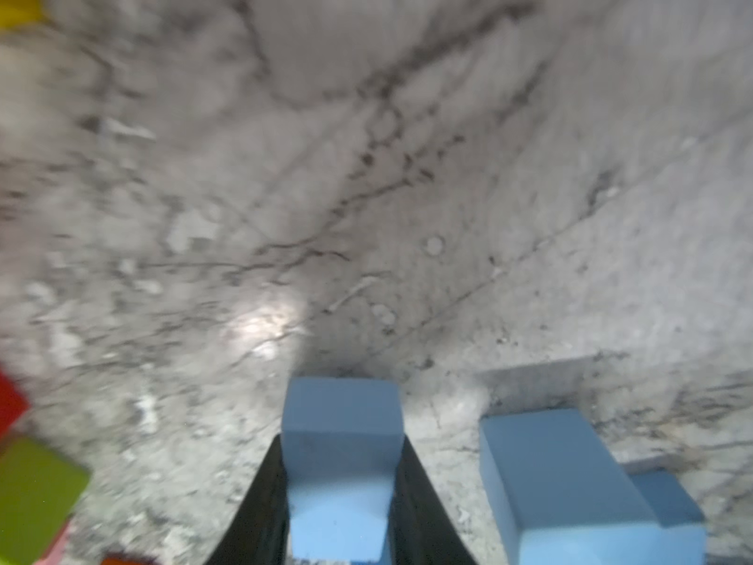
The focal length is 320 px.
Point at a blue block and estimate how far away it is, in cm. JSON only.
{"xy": [344, 434], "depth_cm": 7.3}
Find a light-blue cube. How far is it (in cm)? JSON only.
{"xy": [683, 540], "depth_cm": 9.8}
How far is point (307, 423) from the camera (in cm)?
7.5
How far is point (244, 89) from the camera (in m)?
0.066
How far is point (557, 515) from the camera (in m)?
0.077
